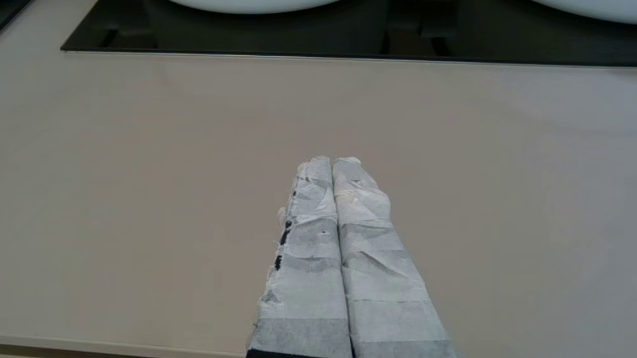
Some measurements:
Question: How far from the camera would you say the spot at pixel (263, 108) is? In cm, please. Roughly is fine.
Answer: 35 cm

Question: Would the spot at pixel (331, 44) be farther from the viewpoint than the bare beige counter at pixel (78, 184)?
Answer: yes

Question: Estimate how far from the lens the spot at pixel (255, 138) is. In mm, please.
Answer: 325 mm

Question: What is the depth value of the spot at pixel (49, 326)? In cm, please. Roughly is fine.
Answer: 22 cm

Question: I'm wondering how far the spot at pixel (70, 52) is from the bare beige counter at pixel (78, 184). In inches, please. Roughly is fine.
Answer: 7 in

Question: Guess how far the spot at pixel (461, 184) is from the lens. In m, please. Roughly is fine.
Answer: 0.30 m

